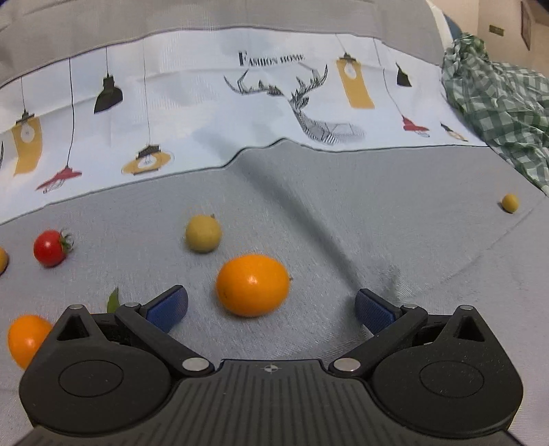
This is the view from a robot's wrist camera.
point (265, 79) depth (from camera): 0.387 m.
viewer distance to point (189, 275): 0.156 m.
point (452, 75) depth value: 0.535 m.
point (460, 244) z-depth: 0.182 m.
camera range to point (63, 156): 0.283 m.
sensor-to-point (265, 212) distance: 0.198 m.
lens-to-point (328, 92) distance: 0.397 m.
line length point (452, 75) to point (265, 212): 0.795 m.
